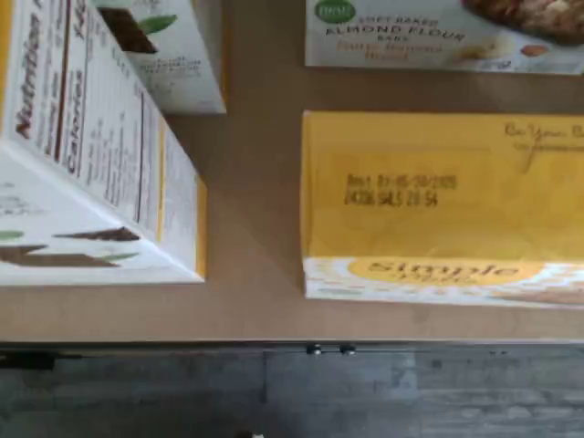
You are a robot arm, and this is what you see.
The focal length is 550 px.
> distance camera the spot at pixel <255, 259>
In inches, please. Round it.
11 in
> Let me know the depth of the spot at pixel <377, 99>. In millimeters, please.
307 mm
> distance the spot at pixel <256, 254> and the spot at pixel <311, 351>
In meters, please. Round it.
0.08 m
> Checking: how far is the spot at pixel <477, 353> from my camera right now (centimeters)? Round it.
98 cm
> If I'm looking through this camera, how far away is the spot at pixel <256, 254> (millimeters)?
291 mm
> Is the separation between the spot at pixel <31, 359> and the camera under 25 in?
no
